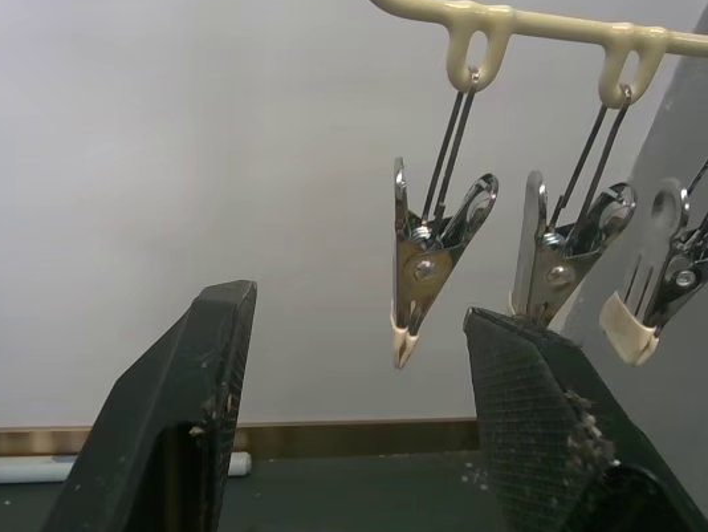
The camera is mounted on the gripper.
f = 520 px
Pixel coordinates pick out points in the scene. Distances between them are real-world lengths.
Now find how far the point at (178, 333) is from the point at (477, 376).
2.3 in
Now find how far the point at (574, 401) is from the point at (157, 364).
2.3 in
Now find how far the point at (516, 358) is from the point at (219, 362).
1.9 in
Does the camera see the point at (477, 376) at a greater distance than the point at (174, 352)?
yes
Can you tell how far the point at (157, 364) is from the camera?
2.8 in
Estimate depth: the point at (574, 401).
2.8 in
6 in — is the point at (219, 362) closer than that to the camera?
yes
